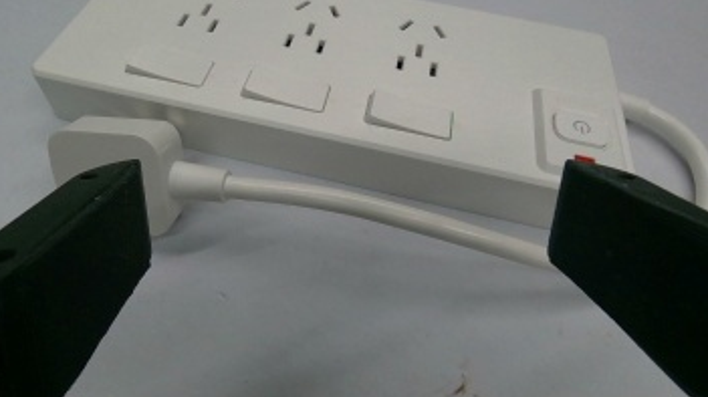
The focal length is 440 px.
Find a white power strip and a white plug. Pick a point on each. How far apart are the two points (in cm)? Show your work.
White power strip: at (337, 83), depth ≈ 16.0 cm
White plug: at (91, 148), depth ≈ 12.9 cm
Gap in the image plane ≈ 7.8 cm
Depth gap = 16.0 - 12.9 = 3.1 cm
Total distance = √(gap in the image plane² + depth gap²) = √(7.8² + 3.1²) = 8.4 cm
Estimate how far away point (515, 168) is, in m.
0.143
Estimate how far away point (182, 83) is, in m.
0.157
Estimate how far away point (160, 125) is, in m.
0.135
